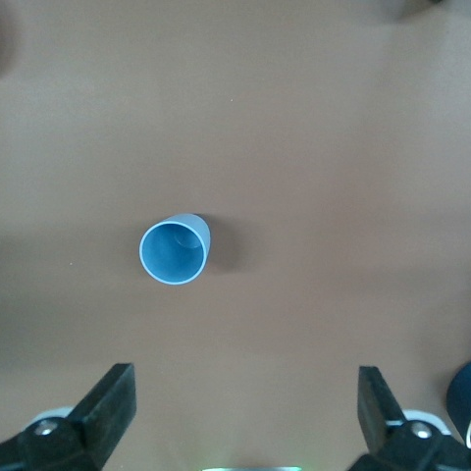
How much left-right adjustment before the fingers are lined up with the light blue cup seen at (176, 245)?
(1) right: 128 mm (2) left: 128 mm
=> (2)
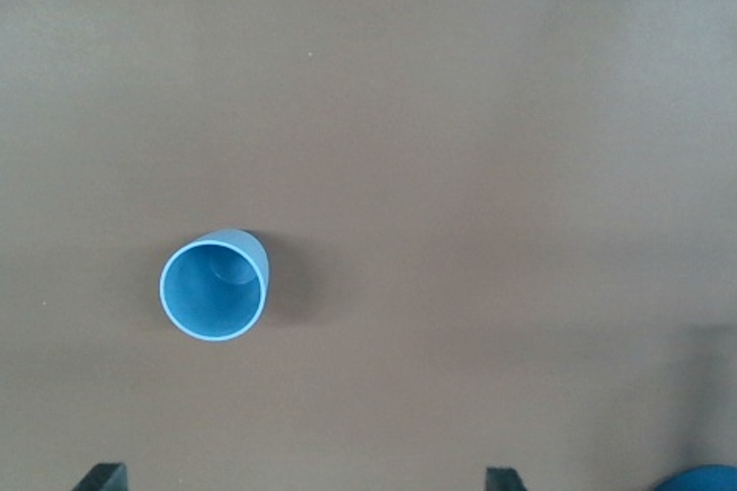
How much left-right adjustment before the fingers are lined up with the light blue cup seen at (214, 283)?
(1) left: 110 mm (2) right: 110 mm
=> (1)
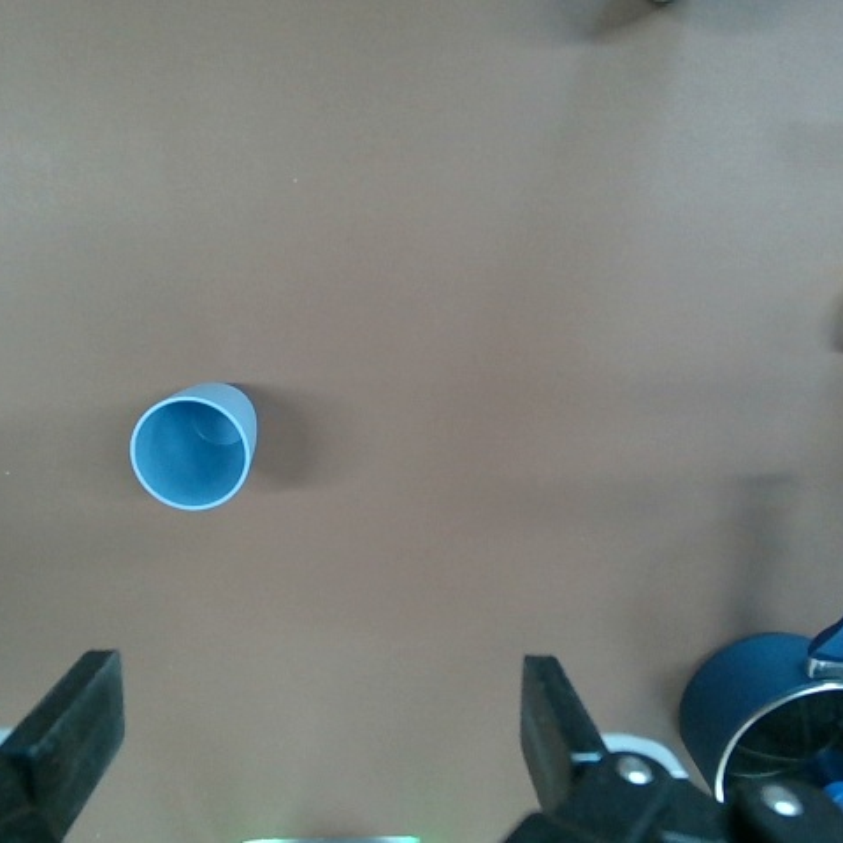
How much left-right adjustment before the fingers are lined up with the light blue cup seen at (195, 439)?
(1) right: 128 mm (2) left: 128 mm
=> (2)
